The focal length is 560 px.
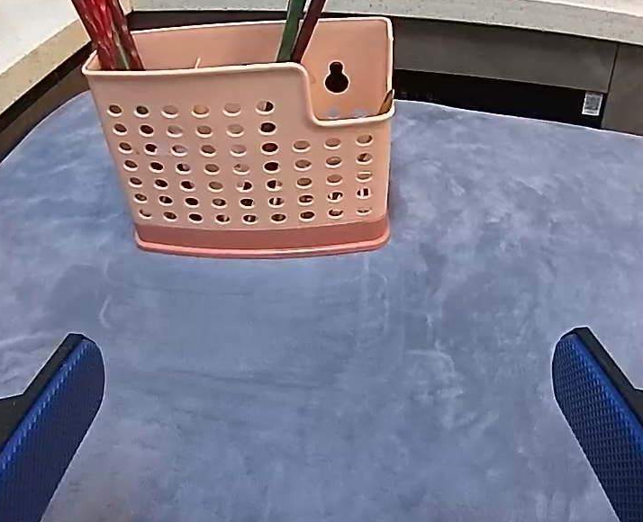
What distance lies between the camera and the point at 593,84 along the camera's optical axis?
648mm

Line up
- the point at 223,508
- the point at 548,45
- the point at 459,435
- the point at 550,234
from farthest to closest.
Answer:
1. the point at 548,45
2. the point at 550,234
3. the point at 459,435
4. the point at 223,508

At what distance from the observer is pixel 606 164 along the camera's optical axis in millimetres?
450

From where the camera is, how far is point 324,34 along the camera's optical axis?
1.102 feet

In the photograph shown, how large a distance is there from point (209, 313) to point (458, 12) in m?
0.487

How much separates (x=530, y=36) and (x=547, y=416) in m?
0.514

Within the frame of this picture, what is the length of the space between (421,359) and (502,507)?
104 millimetres

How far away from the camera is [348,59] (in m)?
0.345

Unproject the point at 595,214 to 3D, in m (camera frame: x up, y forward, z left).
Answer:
(0.032, 0.406, -0.218)

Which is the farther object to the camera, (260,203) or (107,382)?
(260,203)

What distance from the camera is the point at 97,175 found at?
0.467 m

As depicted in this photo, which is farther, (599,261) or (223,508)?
(599,261)

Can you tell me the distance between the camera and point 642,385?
29.8cm

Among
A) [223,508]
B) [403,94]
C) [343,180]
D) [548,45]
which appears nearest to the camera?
[223,508]

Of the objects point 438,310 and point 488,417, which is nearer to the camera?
point 488,417

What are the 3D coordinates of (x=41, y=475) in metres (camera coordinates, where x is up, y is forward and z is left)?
(-0.040, 0.087, 0.050)

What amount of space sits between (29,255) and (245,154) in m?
0.206

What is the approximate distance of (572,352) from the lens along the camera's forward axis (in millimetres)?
108

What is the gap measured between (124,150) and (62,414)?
27.5 centimetres

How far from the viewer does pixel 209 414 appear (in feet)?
1.012

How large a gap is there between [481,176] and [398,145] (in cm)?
8.1

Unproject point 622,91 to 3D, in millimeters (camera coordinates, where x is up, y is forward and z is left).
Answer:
(216, 645, -406)

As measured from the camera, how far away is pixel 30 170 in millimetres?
479
